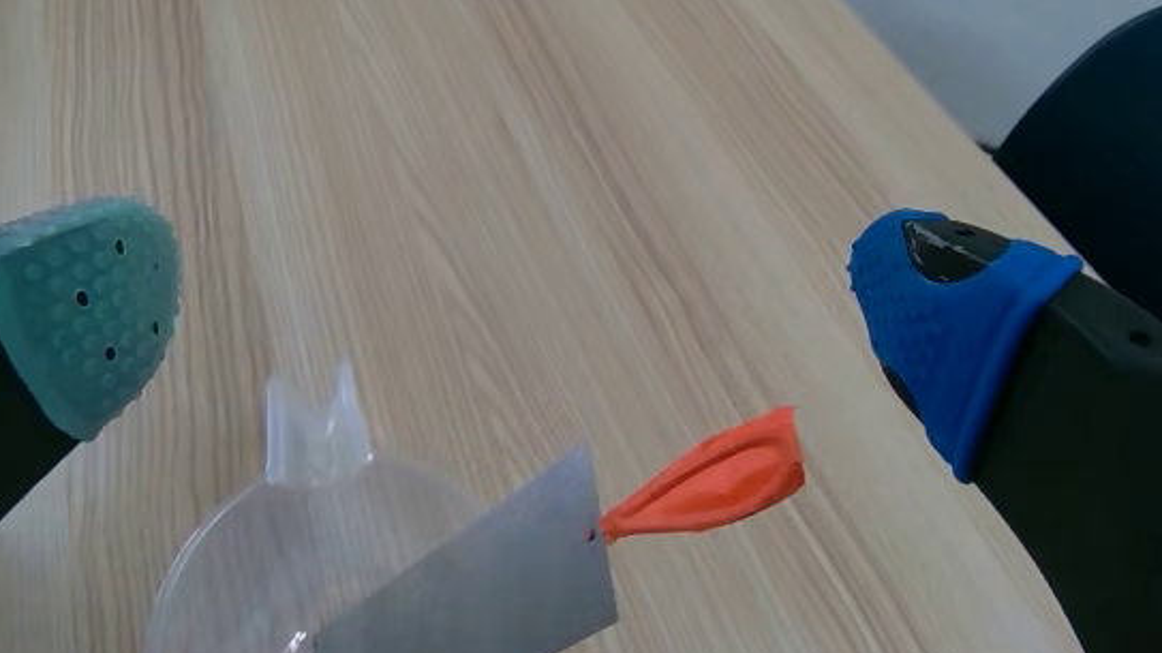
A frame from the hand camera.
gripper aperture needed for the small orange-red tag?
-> 1.6 cm
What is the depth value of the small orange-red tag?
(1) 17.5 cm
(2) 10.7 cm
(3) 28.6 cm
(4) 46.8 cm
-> (1) 17.5 cm
